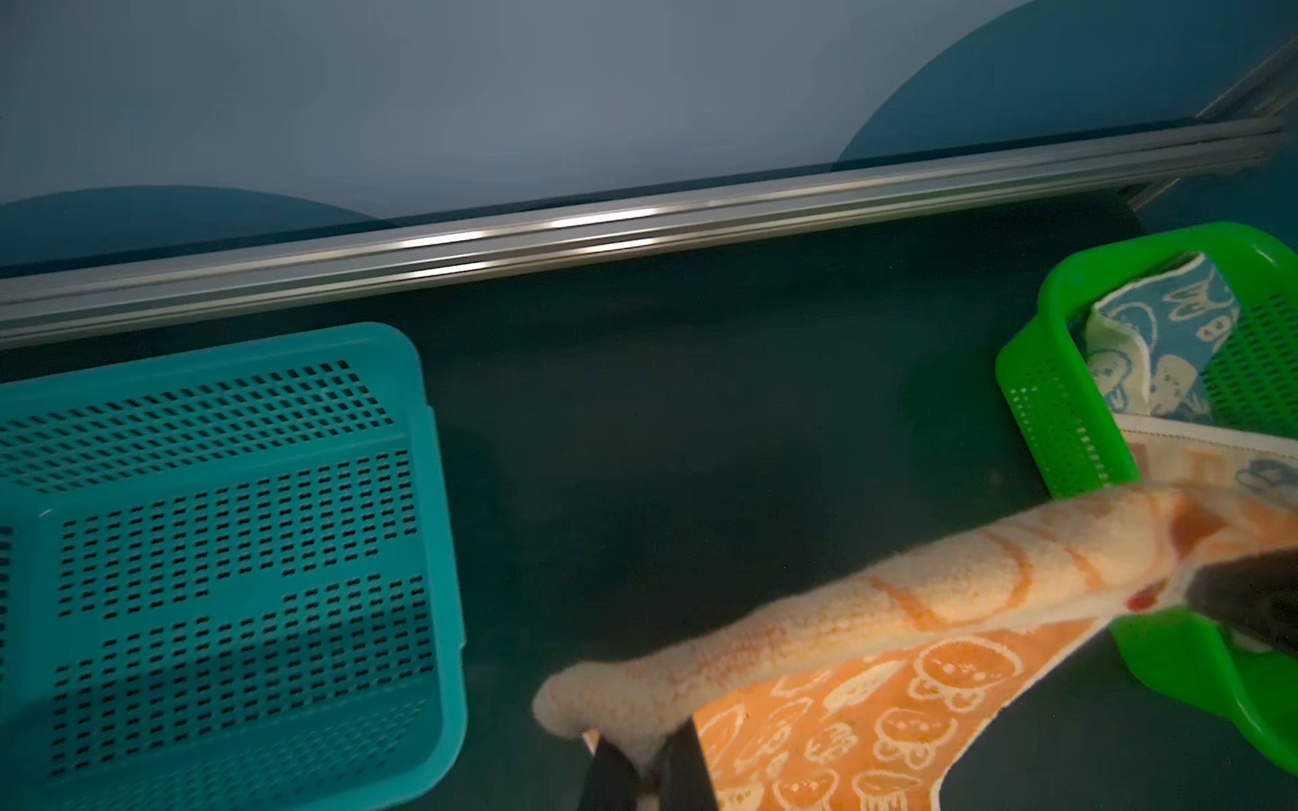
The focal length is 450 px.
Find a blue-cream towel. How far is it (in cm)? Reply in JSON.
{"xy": [1167, 336], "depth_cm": 38.1}
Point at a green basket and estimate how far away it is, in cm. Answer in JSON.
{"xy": [1053, 392], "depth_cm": 37.4}
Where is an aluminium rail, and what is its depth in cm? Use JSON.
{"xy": [633, 225], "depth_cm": 38.5}
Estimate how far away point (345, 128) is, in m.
0.302
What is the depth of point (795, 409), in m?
0.417
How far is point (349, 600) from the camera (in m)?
0.346
